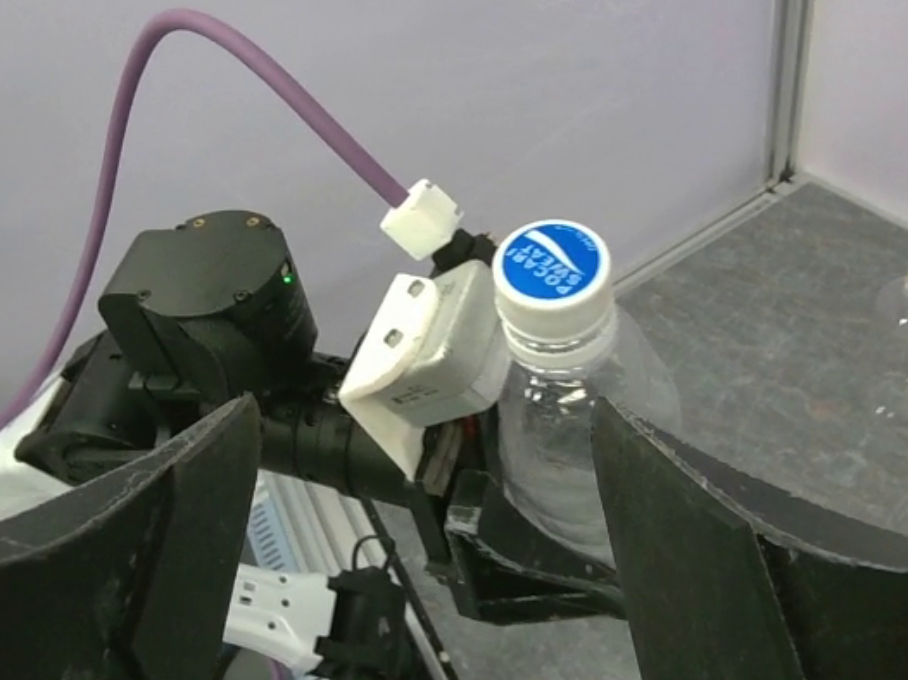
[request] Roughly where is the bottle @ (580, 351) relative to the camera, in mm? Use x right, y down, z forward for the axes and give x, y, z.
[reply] (38, 8, 174)
